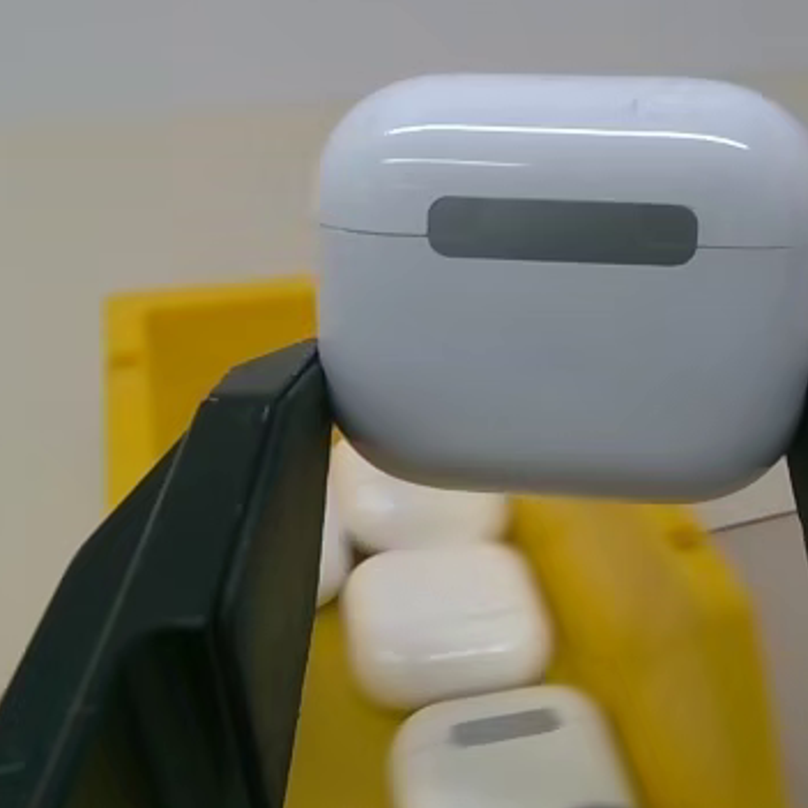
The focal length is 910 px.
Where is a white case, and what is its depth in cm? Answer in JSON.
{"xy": [572, 268], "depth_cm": 8.3}
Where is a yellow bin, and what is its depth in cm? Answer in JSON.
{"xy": [654, 574], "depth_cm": 19.4}
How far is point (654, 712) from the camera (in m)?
0.197
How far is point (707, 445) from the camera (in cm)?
8.5
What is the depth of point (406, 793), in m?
0.191
